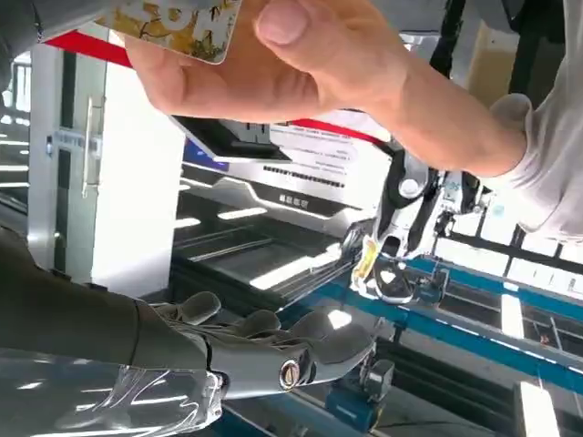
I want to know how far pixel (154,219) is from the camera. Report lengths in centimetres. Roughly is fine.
376 cm.
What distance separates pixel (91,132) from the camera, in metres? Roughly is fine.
3.05 m.
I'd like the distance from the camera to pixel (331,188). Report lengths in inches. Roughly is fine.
317 in.
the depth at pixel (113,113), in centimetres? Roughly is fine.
305 cm.
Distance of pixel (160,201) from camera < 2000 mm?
No.
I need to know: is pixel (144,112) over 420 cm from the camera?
No.
